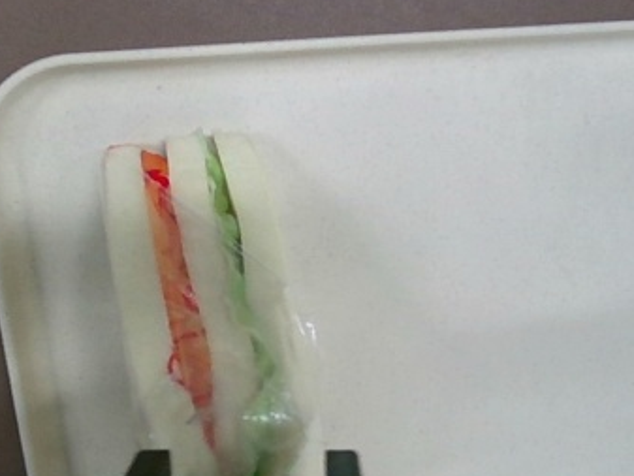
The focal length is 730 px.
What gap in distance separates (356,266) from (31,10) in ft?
0.445

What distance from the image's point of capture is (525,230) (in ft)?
0.869

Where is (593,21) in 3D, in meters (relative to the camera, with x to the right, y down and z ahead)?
(0.098, -0.076, 0.254)

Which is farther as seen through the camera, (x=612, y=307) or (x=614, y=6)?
(x=612, y=307)

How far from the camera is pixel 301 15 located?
24.3 centimetres

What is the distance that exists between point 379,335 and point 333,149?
70 mm

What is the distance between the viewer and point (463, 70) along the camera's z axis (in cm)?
25.1

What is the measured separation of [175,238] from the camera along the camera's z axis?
197 millimetres

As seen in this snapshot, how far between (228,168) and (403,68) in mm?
75

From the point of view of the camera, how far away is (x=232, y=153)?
223 millimetres

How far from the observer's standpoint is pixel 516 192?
0.858 feet

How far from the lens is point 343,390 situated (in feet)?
0.883

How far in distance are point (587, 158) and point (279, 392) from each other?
5.98 inches

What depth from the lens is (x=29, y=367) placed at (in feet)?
0.830

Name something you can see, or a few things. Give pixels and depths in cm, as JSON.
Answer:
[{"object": "cream tray", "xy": [599, 288], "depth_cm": 27.3}, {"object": "sandwich", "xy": [206, 326], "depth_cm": 18.7}]

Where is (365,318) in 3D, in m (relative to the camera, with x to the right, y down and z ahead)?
(0.018, 0.029, 0.264)

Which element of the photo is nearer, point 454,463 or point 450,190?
point 450,190

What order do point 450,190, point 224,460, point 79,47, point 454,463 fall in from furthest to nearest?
point 454,463
point 450,190
point 79,47
point 224,460
